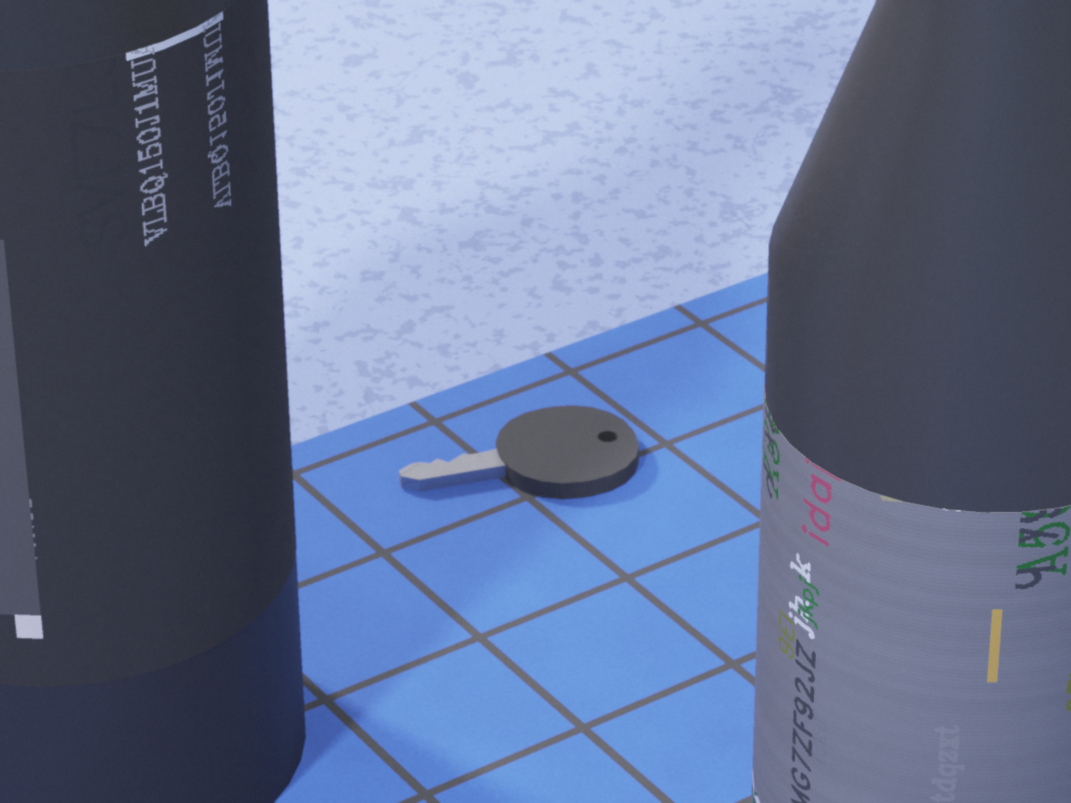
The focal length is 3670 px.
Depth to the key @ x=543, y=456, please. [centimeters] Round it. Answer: ~71 cm
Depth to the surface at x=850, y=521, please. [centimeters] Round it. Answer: ~50 cm
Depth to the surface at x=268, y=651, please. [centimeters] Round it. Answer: ~61 cm
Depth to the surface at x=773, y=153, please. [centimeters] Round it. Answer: ~82 cm
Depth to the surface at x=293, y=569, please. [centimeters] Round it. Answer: ~62 cm
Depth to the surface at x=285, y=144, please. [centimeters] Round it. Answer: ~83 cm
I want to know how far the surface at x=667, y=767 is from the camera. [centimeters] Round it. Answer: ~63 cm
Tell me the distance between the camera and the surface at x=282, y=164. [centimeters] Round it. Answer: ~82 cm
